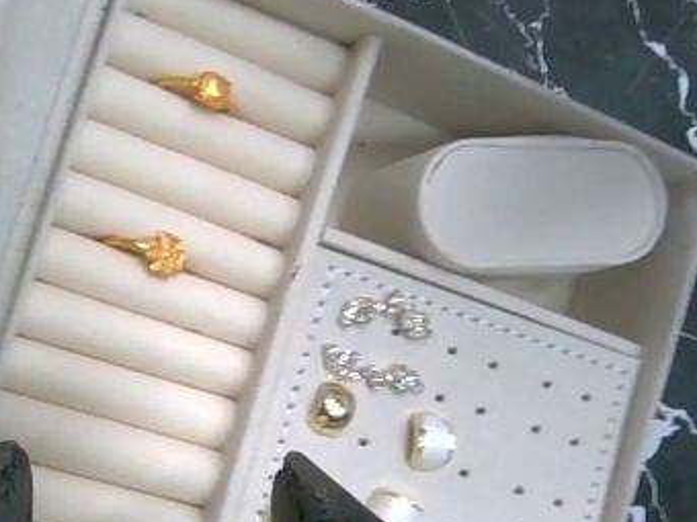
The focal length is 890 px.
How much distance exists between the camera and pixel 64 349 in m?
0.21

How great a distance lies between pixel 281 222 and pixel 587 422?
0.10 metres

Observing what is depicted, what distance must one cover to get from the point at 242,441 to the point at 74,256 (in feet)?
0.20

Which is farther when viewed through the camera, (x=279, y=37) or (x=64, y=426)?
(x=279, y=37)

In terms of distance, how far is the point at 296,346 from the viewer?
0.737ft

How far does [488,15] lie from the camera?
1.120 ft

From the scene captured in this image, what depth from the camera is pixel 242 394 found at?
0.22 meters

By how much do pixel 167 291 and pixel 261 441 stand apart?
0.144ft

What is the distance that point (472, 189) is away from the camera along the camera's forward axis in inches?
9.61

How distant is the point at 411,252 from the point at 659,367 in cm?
7.4

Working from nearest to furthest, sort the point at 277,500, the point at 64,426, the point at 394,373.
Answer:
the point at 277,500 < the point at 64,426 < the point at 394,373

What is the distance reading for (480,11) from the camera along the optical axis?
34.0 centimetres

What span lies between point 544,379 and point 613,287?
0.04 meters

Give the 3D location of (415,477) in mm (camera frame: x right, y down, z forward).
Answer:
(17, 55, 229)

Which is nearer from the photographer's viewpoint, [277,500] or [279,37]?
[277,500]

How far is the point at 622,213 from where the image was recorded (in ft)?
0.82

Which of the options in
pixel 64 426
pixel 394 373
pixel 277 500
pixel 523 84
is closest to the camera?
pixel 277 500

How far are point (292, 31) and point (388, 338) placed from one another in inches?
3.21

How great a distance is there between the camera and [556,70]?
349mm

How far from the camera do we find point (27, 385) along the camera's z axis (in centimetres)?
20.4

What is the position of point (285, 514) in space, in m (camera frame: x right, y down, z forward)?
(-0.009, 0.037, 0.128)

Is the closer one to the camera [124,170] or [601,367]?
[124,170]

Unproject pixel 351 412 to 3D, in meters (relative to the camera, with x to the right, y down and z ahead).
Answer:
(0.000, 0.038, 0.225)
